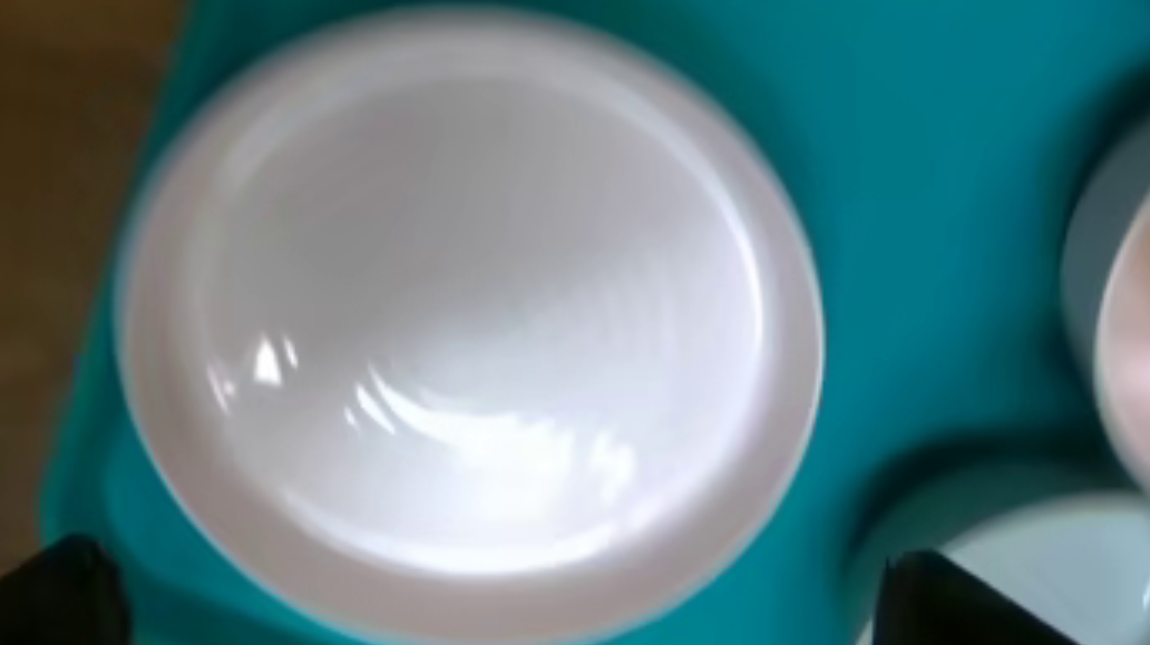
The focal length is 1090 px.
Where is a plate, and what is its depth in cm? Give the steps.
Position in the image: (473, 329)
Opposite edges: (118, 332), (820, 332)
Size in the image = 820 − 118 = 702 px
Actual size ≈ 18.6 cm
Depth = focal length × actual size / size in the image = 1090 × 18.6 / 702 = 28.9 cm
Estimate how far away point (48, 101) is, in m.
0.290
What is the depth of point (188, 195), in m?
0.283
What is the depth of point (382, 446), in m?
0.311
